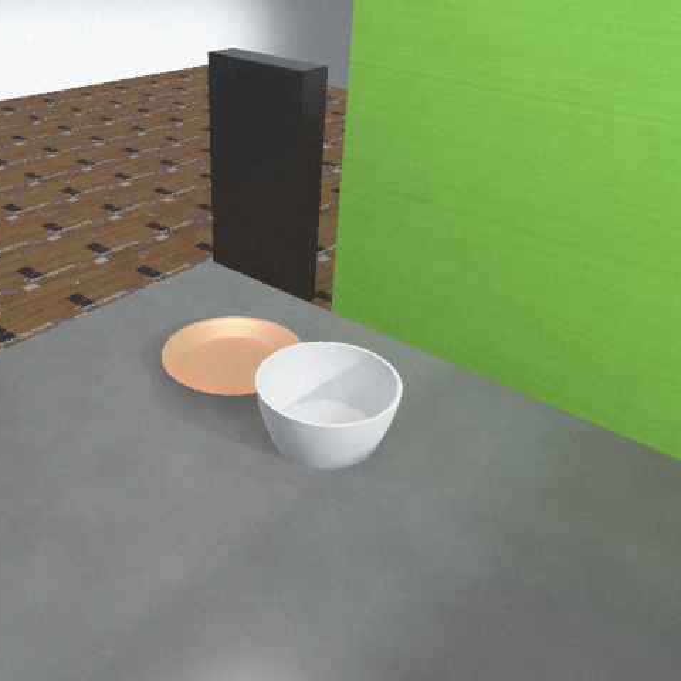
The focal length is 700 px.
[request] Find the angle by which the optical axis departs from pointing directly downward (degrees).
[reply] approx. 58 deg
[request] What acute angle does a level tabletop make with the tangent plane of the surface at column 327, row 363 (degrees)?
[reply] approx. 77 deg
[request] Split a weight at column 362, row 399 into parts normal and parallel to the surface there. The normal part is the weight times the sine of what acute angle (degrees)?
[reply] approx. 19 deg
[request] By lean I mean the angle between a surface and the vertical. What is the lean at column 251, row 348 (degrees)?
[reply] approx. 90 deg
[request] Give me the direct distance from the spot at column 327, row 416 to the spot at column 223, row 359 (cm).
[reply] approx. 15.1 centimeters
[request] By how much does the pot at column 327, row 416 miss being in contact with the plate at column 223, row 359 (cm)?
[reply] approx. 1.4 centimeters
